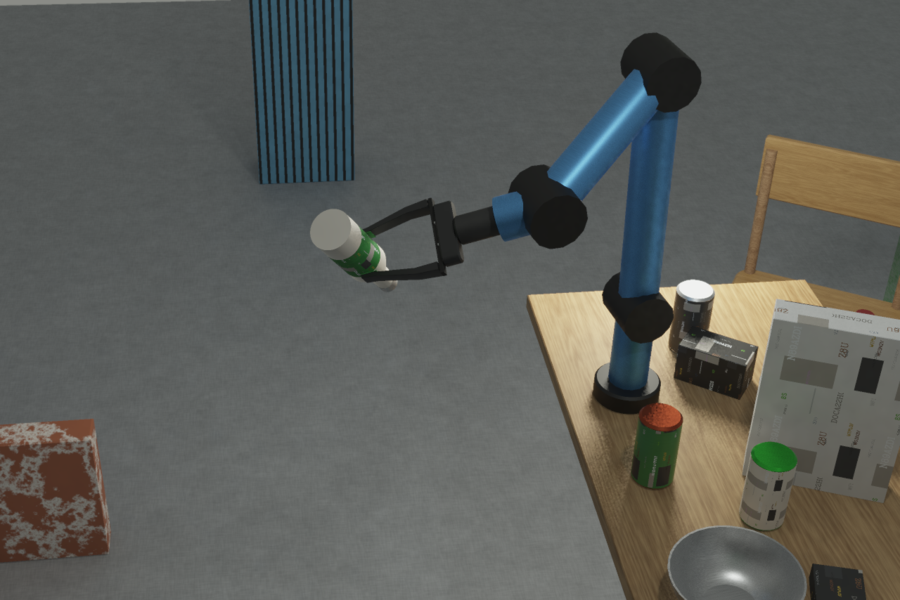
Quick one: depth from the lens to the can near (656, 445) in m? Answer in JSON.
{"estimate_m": 2.0}
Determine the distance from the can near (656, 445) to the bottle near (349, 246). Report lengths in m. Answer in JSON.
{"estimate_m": 0.6}
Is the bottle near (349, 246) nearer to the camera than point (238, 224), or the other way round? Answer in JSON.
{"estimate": "bottle near (349, 246)"}
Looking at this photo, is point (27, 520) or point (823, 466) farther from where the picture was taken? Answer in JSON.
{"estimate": "point (27, 520)"}
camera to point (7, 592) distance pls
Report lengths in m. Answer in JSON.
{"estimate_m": 3.1}
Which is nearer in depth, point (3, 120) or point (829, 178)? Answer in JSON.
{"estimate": "point (829, 178)"}
